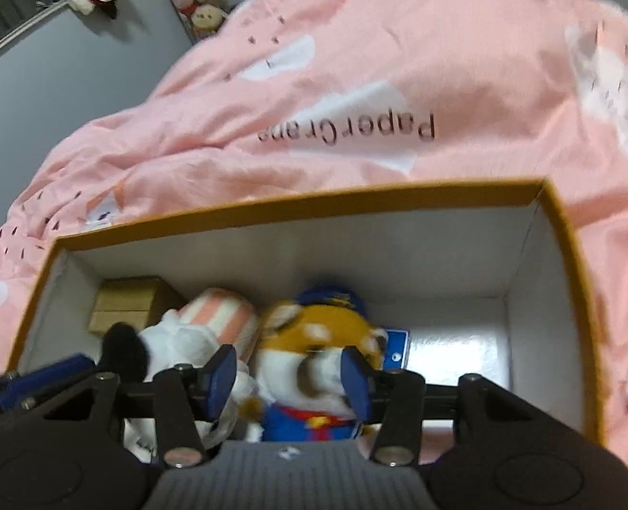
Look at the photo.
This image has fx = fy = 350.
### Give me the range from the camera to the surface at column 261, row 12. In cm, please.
66.2 cm

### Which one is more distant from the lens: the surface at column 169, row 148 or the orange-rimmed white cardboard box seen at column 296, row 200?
The surface at column 169, row 148

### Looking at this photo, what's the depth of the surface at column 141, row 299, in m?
0.226 m

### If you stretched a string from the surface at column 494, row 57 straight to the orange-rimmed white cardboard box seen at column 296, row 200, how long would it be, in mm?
243 mm

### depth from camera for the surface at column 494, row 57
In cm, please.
25.2 cm

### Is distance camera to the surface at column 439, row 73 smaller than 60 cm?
Yep

